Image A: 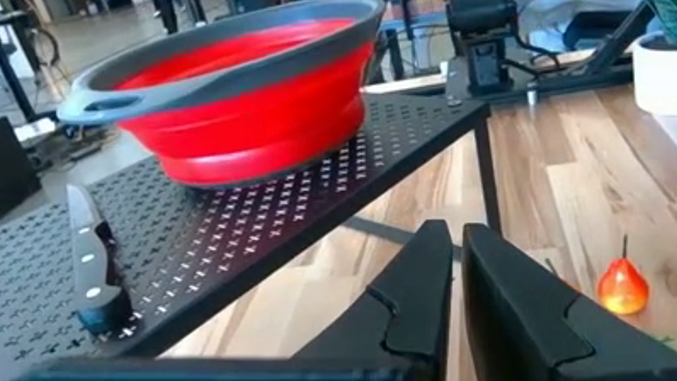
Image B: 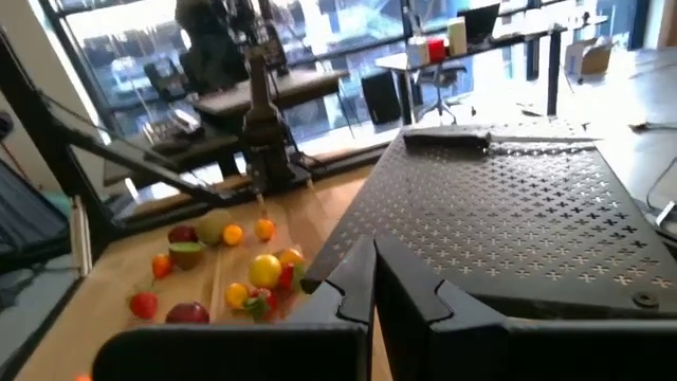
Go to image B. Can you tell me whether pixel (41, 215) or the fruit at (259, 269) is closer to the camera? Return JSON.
{"value": "fruit at (259, 269)"}
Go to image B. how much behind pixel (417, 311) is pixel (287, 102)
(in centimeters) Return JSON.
{"value_cm": 102.0}
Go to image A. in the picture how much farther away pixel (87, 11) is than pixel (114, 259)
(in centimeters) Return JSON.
{"value_cm": 410.8}
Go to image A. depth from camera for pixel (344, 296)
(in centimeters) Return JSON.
{"value_cm": 45.0}
